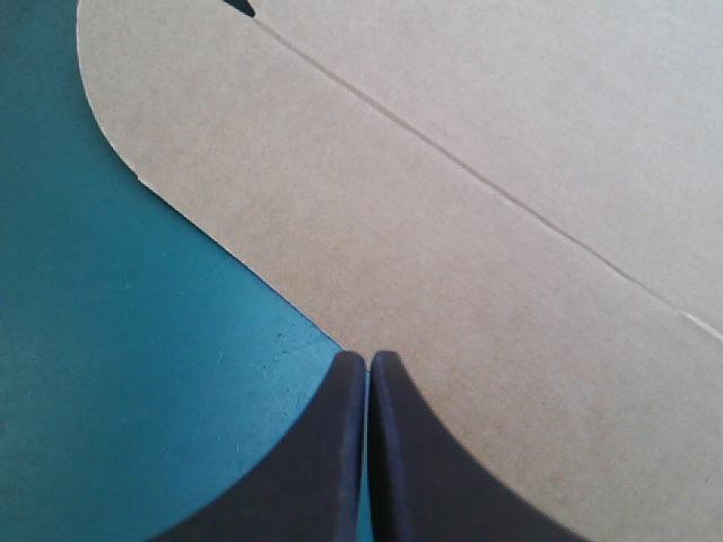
Q1. Pick the nearer of the surface at (347,384) and the surface at (479,484).
A1. surface at (479,484)

Q2. Tell me how far it is between the surface at (269,525) and the surface at (311,430). Answer in metres.
A2. 0.025

Q3. Please tell me the depth of the surface at (269,525) as seen from the camera. Answer in metres.
A3. 0.061

Q4. Say the depth of the surface at (311,430). Answer in metres.
A4. 0.086

Q5. Measure how far the surface at (214,518) and the surface at (479,484) are from each other. Answer in metres.
A5. 0.033

